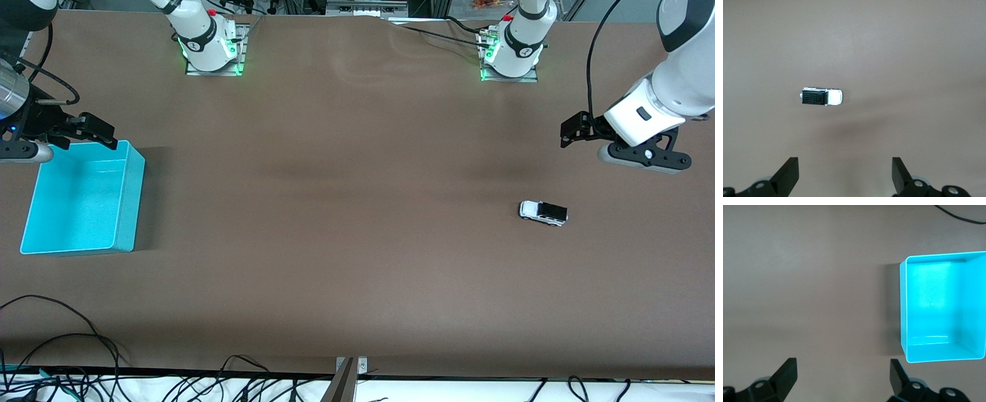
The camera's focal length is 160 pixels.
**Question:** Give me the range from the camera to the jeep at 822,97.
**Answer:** I'd say 49.6 centimeters.

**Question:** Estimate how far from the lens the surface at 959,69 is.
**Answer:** I'd estimate 53.1 centimeters.

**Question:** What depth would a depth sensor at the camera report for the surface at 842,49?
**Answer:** Approximately 51.0 centimeters.

